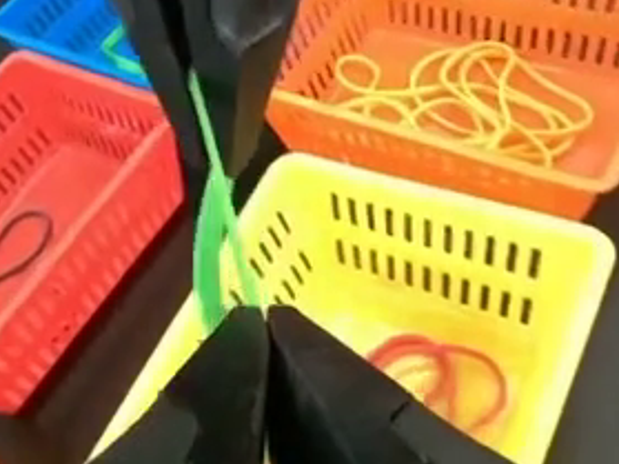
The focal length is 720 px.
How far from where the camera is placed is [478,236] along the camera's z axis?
24.5cm

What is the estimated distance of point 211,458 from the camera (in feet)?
0.203

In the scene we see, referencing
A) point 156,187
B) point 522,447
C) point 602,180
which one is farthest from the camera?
point 156,187

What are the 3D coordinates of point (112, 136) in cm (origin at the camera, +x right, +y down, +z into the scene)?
(-9.6, -4.6, 33.7)

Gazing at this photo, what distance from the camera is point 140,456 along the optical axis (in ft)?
0.200

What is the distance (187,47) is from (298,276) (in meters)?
0.151

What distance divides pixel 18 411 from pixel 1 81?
0.160 m

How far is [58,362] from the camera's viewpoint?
303 mm

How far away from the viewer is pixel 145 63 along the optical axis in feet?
0.503

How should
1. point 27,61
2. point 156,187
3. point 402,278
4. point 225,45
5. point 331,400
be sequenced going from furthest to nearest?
1. point 27,61
2. point 156,187
3. point 402,278
4. point 225,45
5. point 331,400

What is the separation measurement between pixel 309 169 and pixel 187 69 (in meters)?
0.113

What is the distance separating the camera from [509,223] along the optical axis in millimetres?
235

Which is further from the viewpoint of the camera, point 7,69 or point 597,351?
point 7,69

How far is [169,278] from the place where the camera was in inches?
12.47

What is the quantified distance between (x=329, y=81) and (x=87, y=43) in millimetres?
158

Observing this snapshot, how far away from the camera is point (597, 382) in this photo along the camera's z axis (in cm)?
25.9

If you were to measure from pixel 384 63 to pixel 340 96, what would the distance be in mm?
29

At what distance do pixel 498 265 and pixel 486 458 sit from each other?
19.1cm

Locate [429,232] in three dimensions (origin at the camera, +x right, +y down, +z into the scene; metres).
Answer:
(0.040, 0.000, 0.259)

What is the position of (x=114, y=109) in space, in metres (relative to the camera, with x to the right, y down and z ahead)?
(-0.090, -0.056, 0.320)

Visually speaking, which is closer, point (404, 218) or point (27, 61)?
point (404, 218)

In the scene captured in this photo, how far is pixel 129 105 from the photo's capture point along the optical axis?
1.016ft

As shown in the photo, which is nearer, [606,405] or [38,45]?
[606,405]
